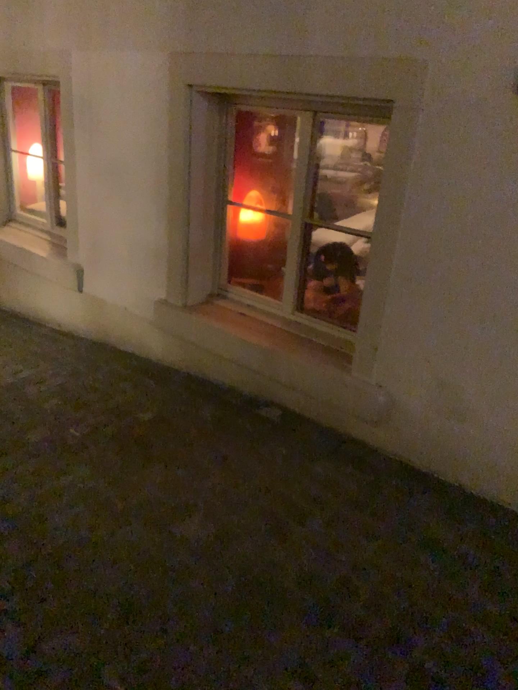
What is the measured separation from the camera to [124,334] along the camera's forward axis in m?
3.33

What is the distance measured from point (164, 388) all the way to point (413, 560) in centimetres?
149

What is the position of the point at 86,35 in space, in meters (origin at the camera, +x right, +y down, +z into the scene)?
(-0.86, -1.52, 2.90)

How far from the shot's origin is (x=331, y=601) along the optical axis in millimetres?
1639

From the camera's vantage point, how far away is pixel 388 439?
7.58 ft

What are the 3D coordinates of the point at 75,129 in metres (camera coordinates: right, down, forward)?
(-1.00, -1.14, 3.15)

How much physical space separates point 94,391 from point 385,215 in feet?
5.36

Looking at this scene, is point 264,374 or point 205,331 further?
point 205,331

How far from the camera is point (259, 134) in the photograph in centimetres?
267

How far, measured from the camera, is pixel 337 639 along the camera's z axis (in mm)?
1527

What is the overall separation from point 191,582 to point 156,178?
1.93 meters

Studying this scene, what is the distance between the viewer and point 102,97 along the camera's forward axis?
9.68 feet

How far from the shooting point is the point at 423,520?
1958 millimetres

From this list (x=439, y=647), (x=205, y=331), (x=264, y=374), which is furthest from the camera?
(x=205, y=331)

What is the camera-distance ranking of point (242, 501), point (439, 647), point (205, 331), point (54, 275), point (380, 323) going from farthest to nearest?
1. point (54, 275)
2. point (205, 331)
3. point (380, 323)
4. point (242, 501)
5. point (439, 647)

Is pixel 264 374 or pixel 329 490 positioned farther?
pixel 264 374

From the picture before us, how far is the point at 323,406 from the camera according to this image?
2.46 meters

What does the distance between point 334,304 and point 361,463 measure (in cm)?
80

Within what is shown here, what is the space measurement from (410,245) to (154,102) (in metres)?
1.46

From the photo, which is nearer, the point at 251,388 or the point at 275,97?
the point at 275,97

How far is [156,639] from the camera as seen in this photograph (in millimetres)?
1521

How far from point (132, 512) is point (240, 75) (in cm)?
174

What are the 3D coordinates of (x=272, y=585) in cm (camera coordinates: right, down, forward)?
(4, 73, 169)
